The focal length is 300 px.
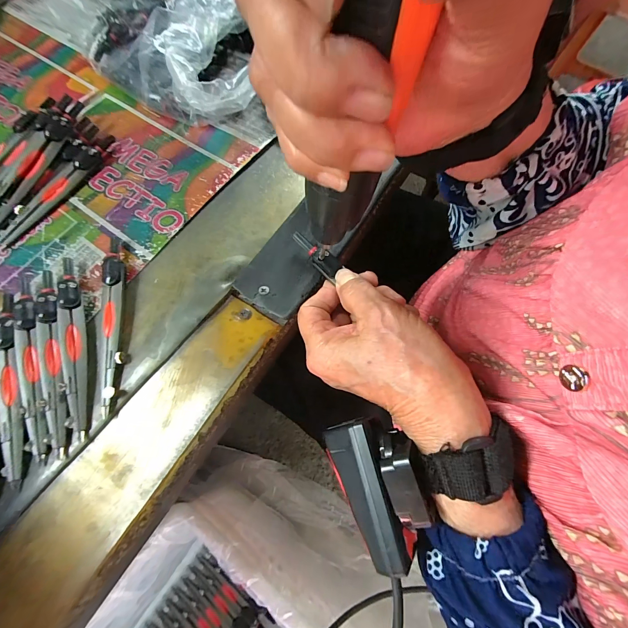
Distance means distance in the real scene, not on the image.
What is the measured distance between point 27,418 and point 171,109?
276mm

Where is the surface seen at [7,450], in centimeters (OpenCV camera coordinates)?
(-18.3, 8.1, 18.1)

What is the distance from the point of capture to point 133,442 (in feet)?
0.61

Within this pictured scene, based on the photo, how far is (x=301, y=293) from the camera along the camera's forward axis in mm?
213

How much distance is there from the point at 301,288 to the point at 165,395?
0.371ft

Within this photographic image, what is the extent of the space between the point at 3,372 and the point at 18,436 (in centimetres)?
4.4

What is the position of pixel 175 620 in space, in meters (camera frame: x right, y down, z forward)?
(-0.181, 0.401, 0.397)

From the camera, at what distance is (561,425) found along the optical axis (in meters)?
0.15

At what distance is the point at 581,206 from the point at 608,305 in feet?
0.22

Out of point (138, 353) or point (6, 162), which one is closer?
point (138, 353)

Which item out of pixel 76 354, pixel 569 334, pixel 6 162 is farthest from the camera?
pixel 6 162

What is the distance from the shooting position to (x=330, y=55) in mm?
73

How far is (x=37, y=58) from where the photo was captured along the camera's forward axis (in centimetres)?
32.6

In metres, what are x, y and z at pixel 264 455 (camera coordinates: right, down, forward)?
(-0.124, 0.355, 0.763)

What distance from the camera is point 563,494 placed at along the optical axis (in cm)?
13.1

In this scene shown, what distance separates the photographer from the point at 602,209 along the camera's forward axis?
15.1cm

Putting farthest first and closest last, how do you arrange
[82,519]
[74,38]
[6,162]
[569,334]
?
[74,38]
[6,162]
[82,519]
[569,334]

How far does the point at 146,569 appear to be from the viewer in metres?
0.27

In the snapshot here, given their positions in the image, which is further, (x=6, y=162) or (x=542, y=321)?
(x=6, y=162)

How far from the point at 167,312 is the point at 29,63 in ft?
1.15

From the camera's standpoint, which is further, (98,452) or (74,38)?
(74,38)

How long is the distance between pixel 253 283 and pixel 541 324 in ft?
0.57

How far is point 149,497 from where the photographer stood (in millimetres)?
175
